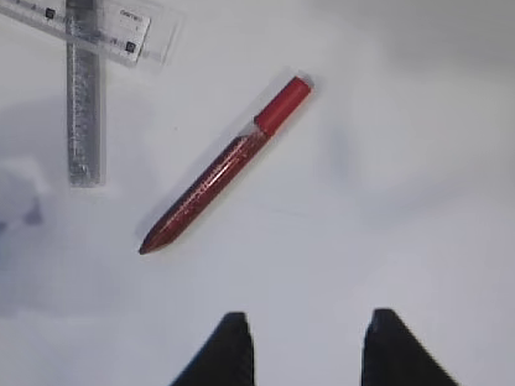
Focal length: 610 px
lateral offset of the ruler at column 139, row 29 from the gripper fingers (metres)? 0.084 m to the left
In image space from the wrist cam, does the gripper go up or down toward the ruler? up
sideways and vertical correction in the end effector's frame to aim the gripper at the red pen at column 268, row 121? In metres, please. 0.016 m to the left, 0.021 m down
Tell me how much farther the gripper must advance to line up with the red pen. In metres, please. 0.207 m
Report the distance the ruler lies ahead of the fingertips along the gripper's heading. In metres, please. 0.237 m
